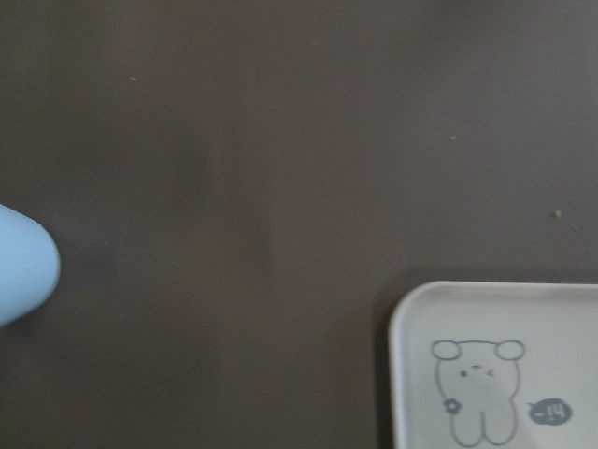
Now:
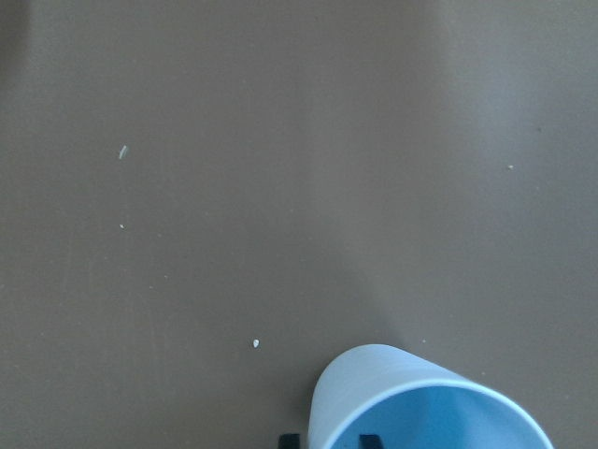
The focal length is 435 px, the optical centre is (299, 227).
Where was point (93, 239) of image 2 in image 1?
out of view
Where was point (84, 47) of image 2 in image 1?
out of view
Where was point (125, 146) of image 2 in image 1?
out of view
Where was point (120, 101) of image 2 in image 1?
out of view
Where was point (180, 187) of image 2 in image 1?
out of view
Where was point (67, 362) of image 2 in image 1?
out of view
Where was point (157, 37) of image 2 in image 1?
out of view
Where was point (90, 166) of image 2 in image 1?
out of view
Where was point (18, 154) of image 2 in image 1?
out of view
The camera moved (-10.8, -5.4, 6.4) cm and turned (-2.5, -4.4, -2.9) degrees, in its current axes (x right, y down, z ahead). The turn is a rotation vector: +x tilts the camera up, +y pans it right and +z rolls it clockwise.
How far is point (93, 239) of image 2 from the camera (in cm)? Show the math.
Match in image 1: out of view, so can't triangulate
Depth by eye ≈ 21.3 cm
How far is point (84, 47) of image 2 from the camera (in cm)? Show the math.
Match in image 1: out of view, so can't triangulate
Depth by eye ≈ 21.9 cm
